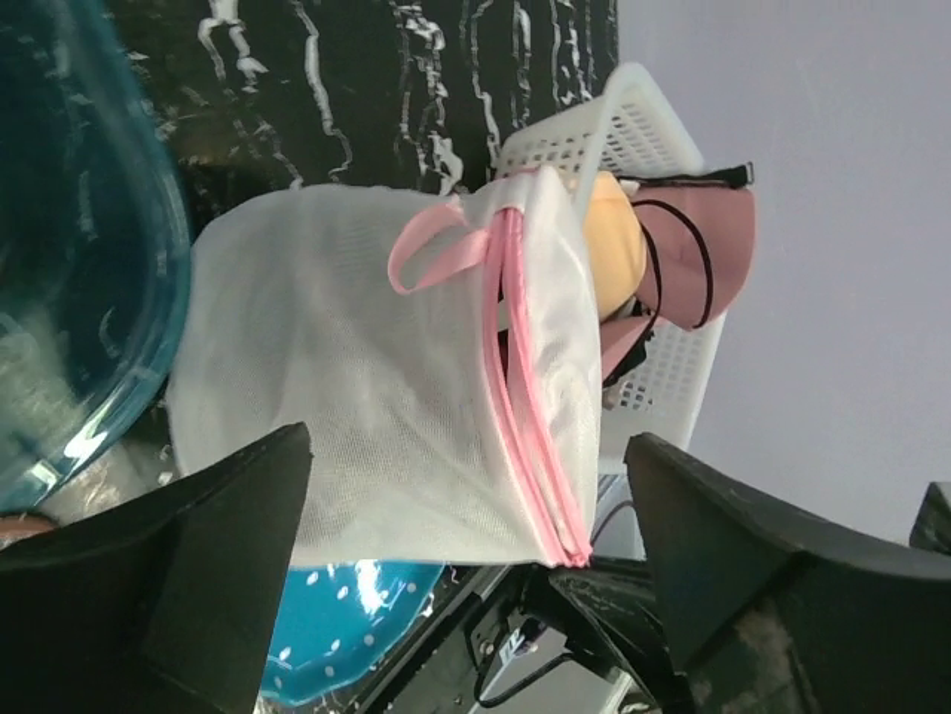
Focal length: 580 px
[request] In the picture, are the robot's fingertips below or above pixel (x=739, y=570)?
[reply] above
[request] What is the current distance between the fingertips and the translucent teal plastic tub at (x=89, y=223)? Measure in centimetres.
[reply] 19.9
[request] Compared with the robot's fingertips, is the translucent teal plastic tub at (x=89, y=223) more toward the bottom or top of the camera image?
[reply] top
